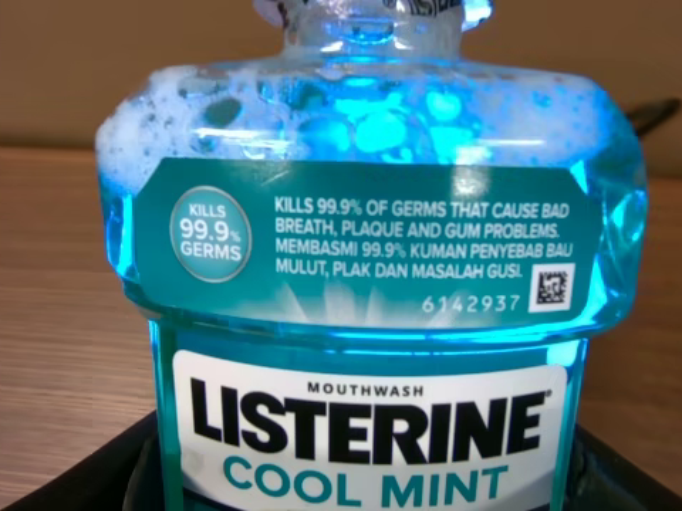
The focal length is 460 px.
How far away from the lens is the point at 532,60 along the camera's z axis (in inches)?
8.93

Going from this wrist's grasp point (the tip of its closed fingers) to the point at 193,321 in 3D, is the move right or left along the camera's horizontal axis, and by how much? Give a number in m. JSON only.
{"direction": "left", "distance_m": 0.023}

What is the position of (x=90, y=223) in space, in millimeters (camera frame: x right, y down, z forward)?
(-166, -21, 311)

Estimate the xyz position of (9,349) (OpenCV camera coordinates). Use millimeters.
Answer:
(-188, 54, 268)

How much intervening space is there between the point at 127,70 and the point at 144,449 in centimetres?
27.6

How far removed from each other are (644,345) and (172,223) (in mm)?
242

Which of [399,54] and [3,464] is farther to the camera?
[3,464]

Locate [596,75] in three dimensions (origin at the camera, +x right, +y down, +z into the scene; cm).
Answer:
(13.0, -9.2, 22.7)

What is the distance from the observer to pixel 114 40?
10.55 inches

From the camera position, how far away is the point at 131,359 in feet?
0.835

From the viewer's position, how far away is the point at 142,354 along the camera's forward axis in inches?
10.05

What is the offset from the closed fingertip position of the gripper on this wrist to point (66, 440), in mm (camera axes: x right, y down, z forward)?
(-142, 59, 141)

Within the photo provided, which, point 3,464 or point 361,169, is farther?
point 3,464

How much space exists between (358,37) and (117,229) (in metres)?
0.040

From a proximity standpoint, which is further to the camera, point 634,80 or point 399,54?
point 634,80

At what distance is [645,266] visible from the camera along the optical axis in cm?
24.2

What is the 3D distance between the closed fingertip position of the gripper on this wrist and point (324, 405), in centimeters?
4.2

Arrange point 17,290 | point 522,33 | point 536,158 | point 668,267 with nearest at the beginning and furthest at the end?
point 536,158
point 522,33
point 668,267
point 17,290

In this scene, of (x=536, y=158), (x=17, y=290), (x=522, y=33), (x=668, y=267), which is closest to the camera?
(x=536, y=158)

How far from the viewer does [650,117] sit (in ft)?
0.790

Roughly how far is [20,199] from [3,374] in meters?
0.132

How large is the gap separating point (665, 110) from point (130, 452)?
11.14 inches

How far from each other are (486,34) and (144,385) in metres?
0.249

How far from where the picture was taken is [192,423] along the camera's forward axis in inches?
2.52

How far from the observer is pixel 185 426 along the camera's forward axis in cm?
6.5

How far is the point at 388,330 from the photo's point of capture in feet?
0.179

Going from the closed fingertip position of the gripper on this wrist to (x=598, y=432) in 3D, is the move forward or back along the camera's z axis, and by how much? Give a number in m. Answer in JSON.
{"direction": "forward", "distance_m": 0.109}
